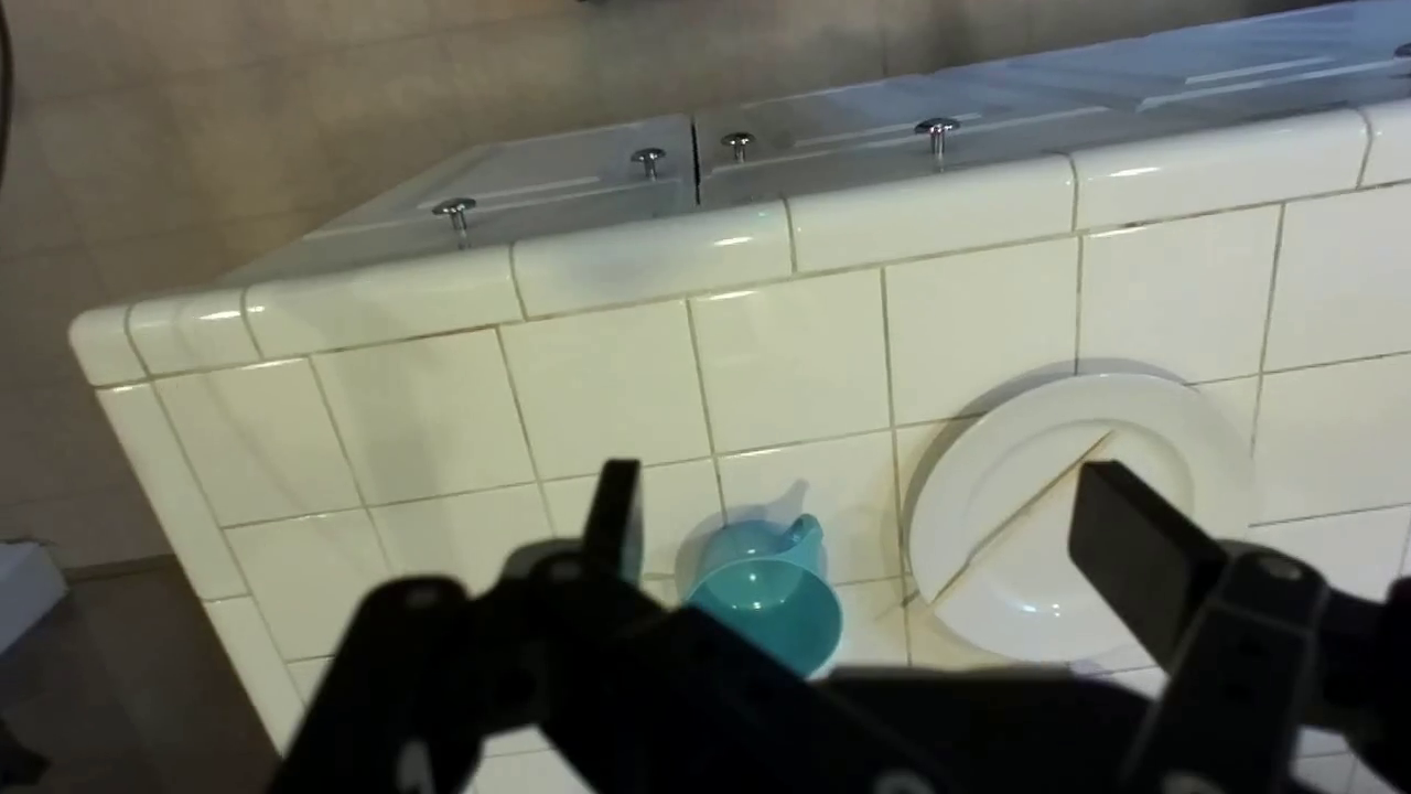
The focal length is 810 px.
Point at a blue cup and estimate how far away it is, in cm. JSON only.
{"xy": [762, 588], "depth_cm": 53.7}
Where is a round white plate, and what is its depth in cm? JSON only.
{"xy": [1021, 604], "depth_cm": 53.9}
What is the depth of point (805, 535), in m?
0.462
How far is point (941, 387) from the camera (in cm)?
48.9
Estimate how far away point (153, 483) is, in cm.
50.4
